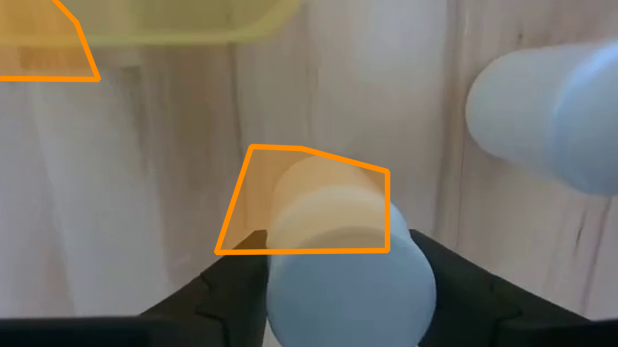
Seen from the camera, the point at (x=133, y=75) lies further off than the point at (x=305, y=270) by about 61 mm.
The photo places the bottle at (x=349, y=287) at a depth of 74 mm.
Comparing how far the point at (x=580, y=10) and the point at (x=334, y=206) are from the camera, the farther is the point at (x=580, y=10).
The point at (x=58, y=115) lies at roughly 137 mm from the camera.
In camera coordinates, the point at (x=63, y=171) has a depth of 142 mm.
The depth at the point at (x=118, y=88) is 135 mm.
